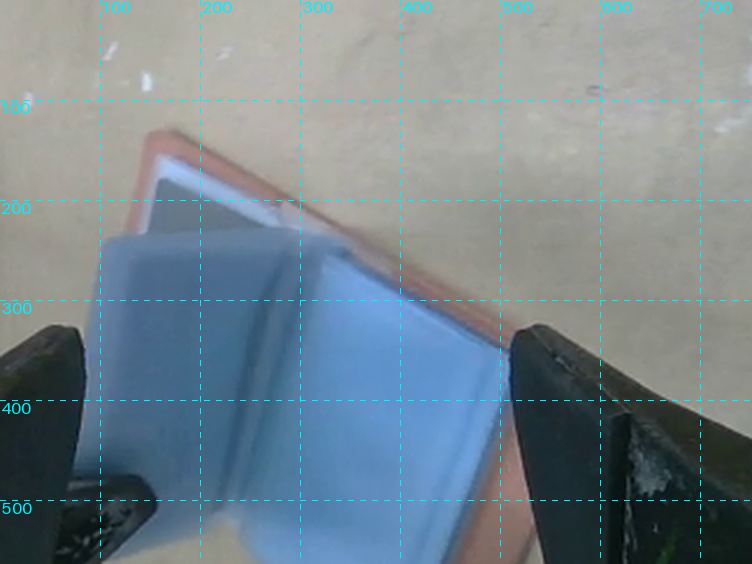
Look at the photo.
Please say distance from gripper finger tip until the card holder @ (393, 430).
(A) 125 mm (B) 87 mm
(B) 87 mm
